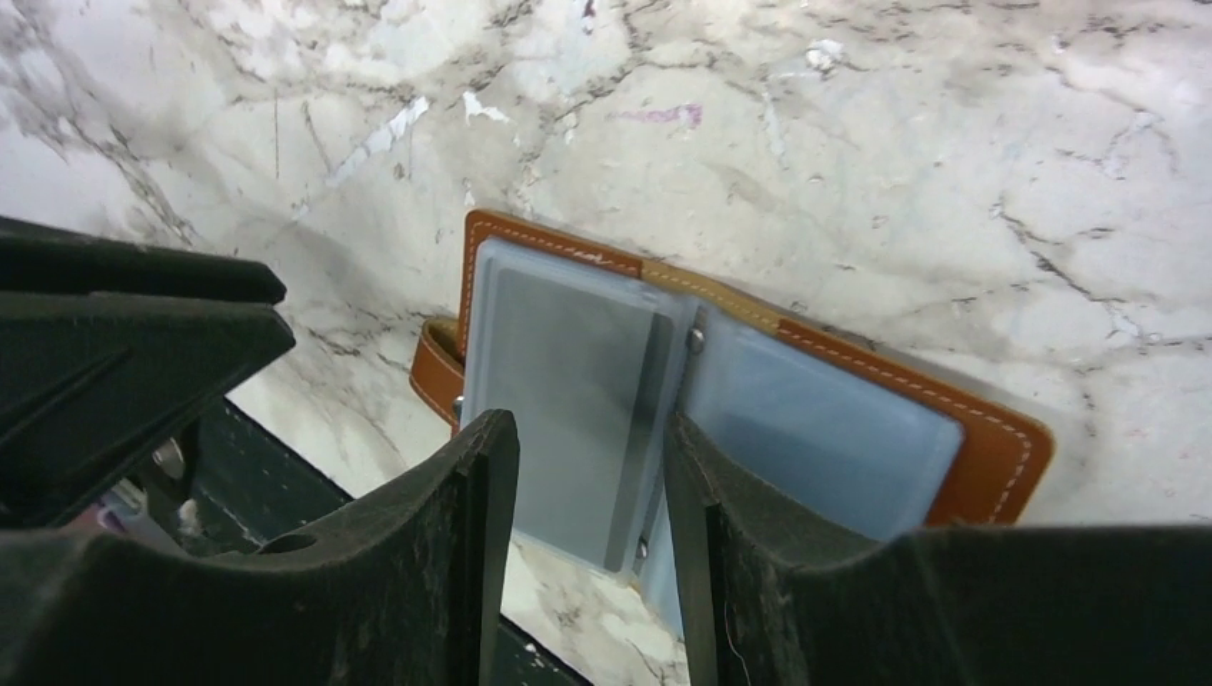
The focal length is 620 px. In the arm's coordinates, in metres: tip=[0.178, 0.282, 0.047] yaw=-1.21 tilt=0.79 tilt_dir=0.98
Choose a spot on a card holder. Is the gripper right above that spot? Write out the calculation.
Card holder: pixel (603, 339)
Spot straight below the gripper: (635, 396)
Gap right in the picture ≈ -0.009 m
Gap up in the picture ≈ 0.015 m
Picture right, in the arm's axes = (cos(yaw), sin(yaw)) = (cos(-1.21), sin(-1.21)) = (0.353, -0.936)
Picture up, in the arm's axes = (-sin(yaw), cos(yaw)) = (0.936, 0.353)
Move = gap right * picture right + gap up * picture up = -0.009 * (0.353, -0.936) + 0.015 * (0.936, 0.353) = (0.011, 0.014) m
Goal = tip + move = (0.178, 0.282) + (0.011, 0.014) = (0.189, 0.296) m
Length of the move = sqrt(0.011^2 + 0.014^2) = 0.018 m
Lined up (within 0.02 m)? 0.018 < 0.02, so yes
